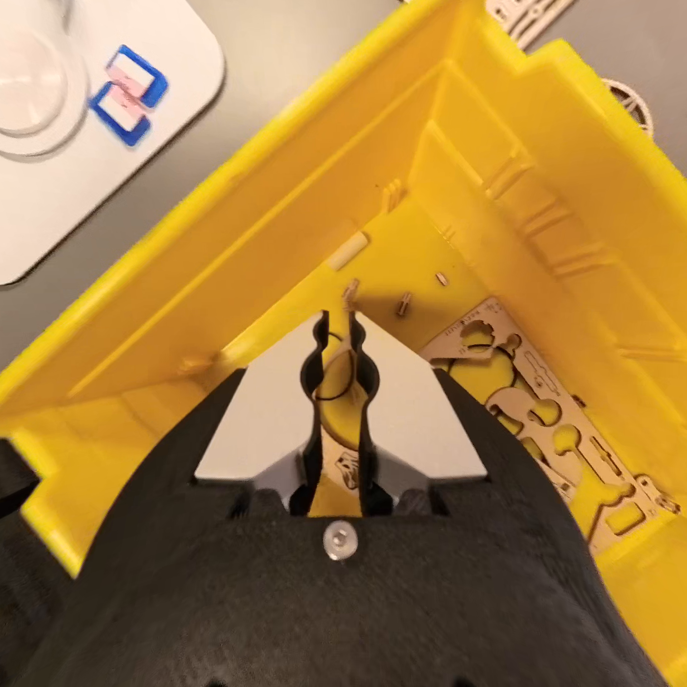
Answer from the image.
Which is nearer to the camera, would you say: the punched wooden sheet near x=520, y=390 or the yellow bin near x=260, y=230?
I'd say the yellow bin.
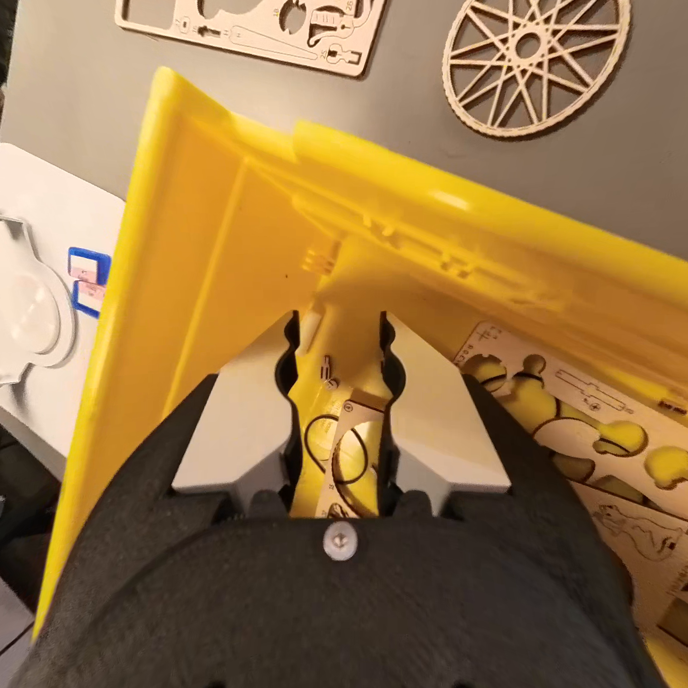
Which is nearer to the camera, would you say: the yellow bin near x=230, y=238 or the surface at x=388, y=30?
I'd say the yellow bin near x=230, y=238.
